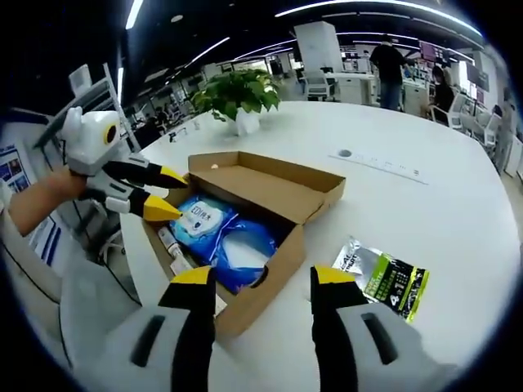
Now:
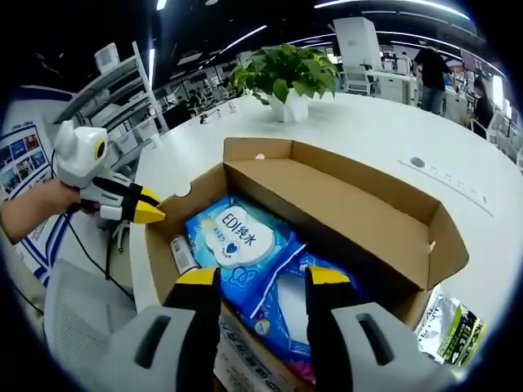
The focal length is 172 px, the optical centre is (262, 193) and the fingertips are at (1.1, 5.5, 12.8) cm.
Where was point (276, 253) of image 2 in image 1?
[222, 221]
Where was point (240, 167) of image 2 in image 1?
[201, 174]
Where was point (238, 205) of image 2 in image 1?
[201, 200]
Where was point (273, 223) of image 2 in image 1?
[221, 206]
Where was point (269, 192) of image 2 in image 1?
[219, 189]
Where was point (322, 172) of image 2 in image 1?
[259, 172]
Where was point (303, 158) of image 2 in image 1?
[246, 163]
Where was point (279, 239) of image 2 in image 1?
[224, 214]
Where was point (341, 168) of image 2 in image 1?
[272, 167]
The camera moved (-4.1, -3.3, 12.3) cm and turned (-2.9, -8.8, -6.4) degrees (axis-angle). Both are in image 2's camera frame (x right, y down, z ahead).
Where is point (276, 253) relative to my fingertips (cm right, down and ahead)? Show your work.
Same point in image 1: (222, 221)
Lens distortion: small
Without the rotation = (222, 221) rotated by (2.9, 8.8, 6.4) degrees = (247, 209)
Parallax in y = 209 - 253 = -44 px
Pixels from centre = 209 - 193 = 16 px
Depth = (focal length * move down - pixels from centre * move ahead) / parallax = (172 * (-3.3) - 16 * 12.3) / (-44) = (-567.6 - 196.8) / (-44) = -764.4 / (-44) = 17.4 cm
Right of the camera ~ 1.6 cm
Down from the camera ~ 6.4 cm
From the fingertips = (right, down, depth) - fingertips = (1.6, 6.4, 17.4) - (1.1, 5.5, 12.8) = (0.5, 0.9, 4.6) cm
Between the fingers? no
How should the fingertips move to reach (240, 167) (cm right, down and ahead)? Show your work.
Same point in image 1: (201, 174)
Lens distortion: small
Without the rotation = (201, 174) rotated by (2.9, 8.8, 6.4) degrees = (232, 161)
Parallax in x = 232 - 240 = -8 px, too small to triangulate
Depth ~ 24.7 cm
Right of the camera = (x - centre x) * depth / focal length = (240 - 262) * 24.7 / 172 = -3.2 cm
Down from the camera = (y - centre y) * depth / focal length = (167 - 193) * 24.7 / 172 = -3.7 cm
From the fingertips = (right, down, depth) - fingertips = (-3.2, -3.7, 24.7) - (1.1, 5.5, 12.8) = (-4.3, -9.2, 11.9) cm
Between the fingers? no
